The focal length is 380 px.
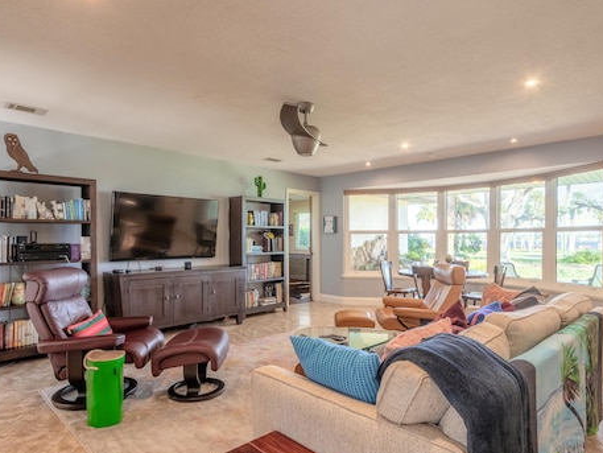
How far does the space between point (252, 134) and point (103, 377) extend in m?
2.88

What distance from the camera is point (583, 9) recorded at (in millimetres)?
1956

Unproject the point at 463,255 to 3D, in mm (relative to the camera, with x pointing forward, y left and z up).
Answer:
(6099, -2668, -480)

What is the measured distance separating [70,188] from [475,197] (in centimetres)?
564

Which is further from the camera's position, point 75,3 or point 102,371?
point 102,371

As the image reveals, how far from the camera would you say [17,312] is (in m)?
4.17

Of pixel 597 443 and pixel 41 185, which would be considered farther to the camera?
pixel 41 185

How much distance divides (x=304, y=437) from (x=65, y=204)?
12.7 ft

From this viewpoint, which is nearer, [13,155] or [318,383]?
[318,383]

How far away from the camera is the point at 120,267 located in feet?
16.2

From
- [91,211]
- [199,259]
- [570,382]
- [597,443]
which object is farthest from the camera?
[199,259]

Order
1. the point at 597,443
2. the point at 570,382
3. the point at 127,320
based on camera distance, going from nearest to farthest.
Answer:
1. the point at 570,382
2. the point at 597,443
3. the point at 127,320

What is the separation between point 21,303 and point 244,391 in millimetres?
2491

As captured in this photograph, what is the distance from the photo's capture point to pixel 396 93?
10.3 ft

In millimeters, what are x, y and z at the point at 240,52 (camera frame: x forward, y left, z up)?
(2513, 381, 1114)

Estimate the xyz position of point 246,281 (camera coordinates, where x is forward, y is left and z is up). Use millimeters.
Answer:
(5709, 806, -829)

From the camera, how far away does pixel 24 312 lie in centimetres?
418

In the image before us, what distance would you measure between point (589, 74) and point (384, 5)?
1.83m

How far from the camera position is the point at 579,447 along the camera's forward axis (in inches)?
73.7

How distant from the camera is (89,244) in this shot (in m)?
4.24

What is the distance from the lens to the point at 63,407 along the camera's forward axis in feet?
9.08

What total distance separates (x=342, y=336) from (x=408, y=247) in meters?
3.73

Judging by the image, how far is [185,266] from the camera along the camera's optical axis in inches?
211
